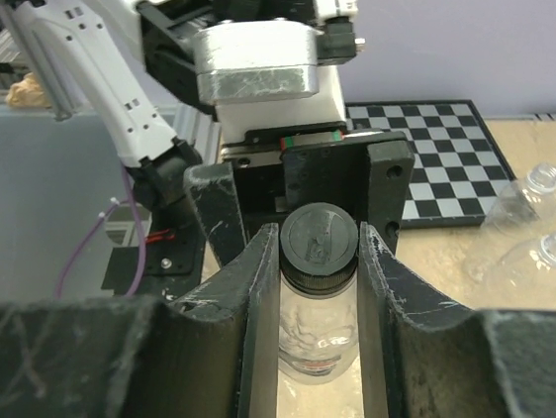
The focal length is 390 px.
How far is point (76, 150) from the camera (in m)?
0.680
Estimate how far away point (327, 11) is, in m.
0.141
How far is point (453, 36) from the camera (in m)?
0.723
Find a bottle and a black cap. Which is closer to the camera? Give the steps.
Bottle: at (524, 210), depth ≈ 44.0 cm
Black cap: at (320, 232), depth ≈ 13.3 cm
Depths: 13.3 < 44.0
Answer: black cap
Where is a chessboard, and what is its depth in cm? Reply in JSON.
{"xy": [462, 170], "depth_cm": 67.4}
